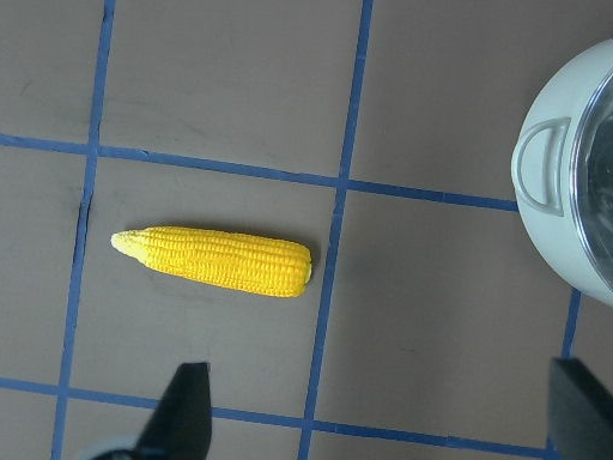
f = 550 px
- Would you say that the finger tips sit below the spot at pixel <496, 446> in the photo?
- no
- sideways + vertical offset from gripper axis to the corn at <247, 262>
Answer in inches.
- 3.4 in left, 2.2 in down
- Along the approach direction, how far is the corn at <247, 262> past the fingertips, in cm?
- ~32.5 cm
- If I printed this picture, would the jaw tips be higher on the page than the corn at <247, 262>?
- no
